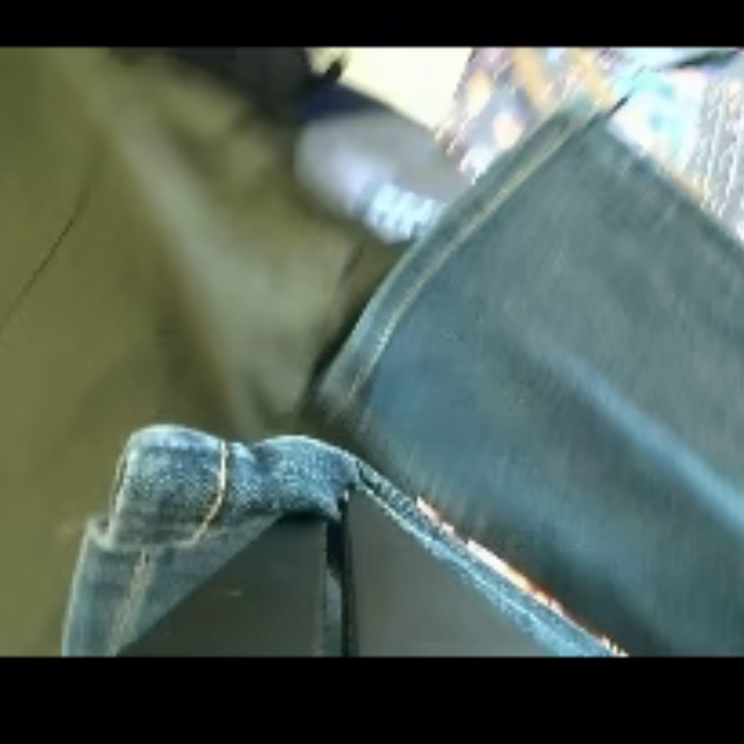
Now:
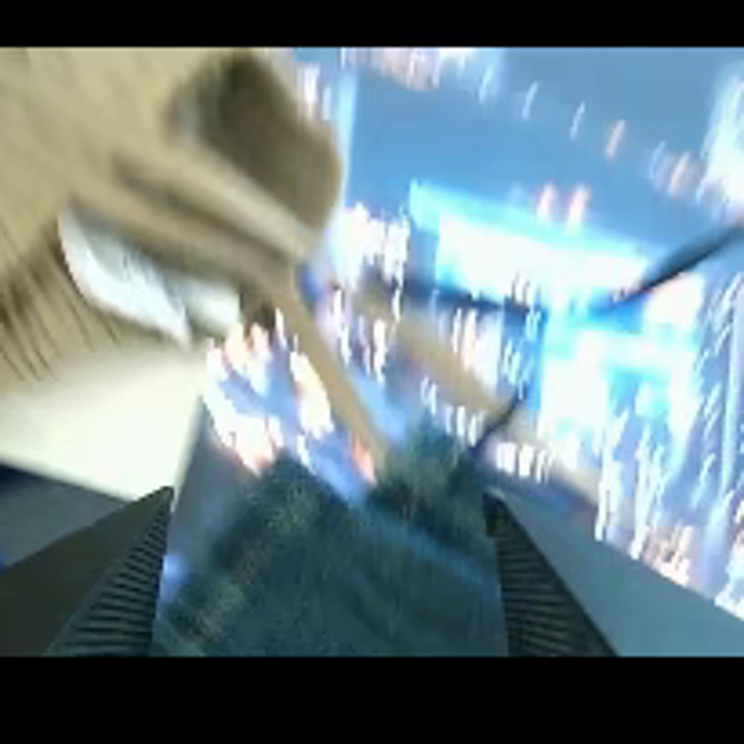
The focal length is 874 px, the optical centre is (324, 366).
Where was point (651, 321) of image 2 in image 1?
[730, 74]
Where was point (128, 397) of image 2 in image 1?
[425, 69]
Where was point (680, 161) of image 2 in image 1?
out of view
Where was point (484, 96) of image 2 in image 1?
out of view
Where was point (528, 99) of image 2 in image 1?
out of view
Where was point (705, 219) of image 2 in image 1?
out of view
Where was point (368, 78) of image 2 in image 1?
out of view
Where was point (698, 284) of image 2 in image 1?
out of view
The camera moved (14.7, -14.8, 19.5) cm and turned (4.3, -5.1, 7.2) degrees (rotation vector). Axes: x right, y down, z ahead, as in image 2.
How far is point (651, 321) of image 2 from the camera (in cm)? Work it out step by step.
Same point in image 1: (730, 74)
Lens distortion: small
With the camera's turn undone = (730, 74) rotated by (-4.3, 5.1, -7.2) degrees = (780, 80)
Disparity in y = 80 - 321 = -241 px
Pixels from centre = 80 - 366 = -286 px
Depth = (focal length * move down - pixels from centre * move ahead) / disparity = (874 * (-14.8) - (-286) * 19.5) / (-241) = (-12935.2 - (-5577)) / (-241) = -7358.2 / (-241) = 30.5 cm
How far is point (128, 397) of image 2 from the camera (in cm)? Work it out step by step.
Same point in image 1: (425, 69)
Lens distortion: small
With the camera's turn undone = (425, 69) rotated by (-4.3, 5.1, -7.2) degrees = (468, 122)
Disparity in x = 468 - 128 = 340 px
Pixels from centre = 468 - 324 = 144 px
Depth = (focal length * move right - pixels from centre * move ahead) / disparity = (874 * 14.7 - 144 * 19.5) / 340 = (12847.8 - 2808) / 340 = 10039.8 / 340 = 29.5 cm
